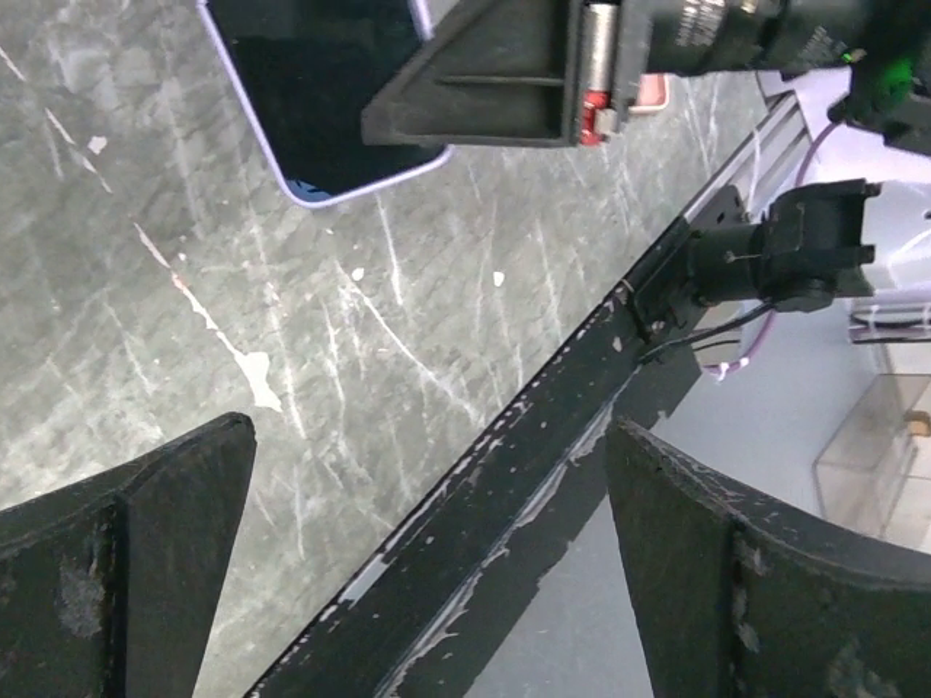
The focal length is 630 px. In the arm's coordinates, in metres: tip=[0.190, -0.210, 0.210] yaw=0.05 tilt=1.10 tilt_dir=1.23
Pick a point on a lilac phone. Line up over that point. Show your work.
Lilac phone: pixel (314, 51)
Spot straight below the gripper: (198, 413)
Error right in the image ≈ 0.011 m
Error up in the image ≈ 0.144 m
Image right, in the arm's axes = (cos(yaw), sin(yaw)) = (cos(0.05), sin(0.05)) = (0.999, 0.050)
Image up, in the arm's axes = (-sin(yaw), cos(yaw)) = (-0.050, 0.999)
Move = error right × image right + error up × image up = 0.011 × (0.999, 0.050) + 0.144 × (-0.050, 0.999) = (0.004, 0.144) m
Goal = tip + move = (0.190, -0.210) + (0.004, 0.144) = (0.194, -0.066) m
Length of the move = √(0.004² + 0.144²) = 0.144 m
Already lined up (within 0.02 m)? 0.144 ≥ 0.02, so no
